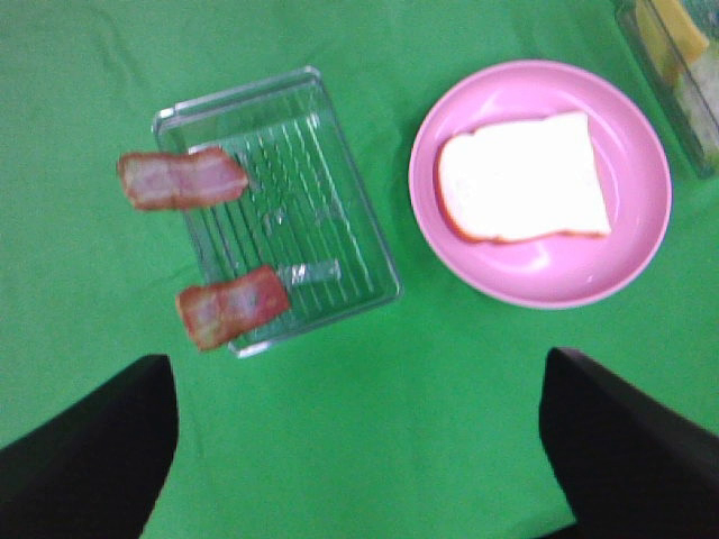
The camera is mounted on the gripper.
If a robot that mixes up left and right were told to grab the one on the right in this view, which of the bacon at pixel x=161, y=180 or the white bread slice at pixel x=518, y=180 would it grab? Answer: The bacon
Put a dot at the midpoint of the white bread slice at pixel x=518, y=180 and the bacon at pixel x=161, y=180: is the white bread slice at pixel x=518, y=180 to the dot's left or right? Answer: Right
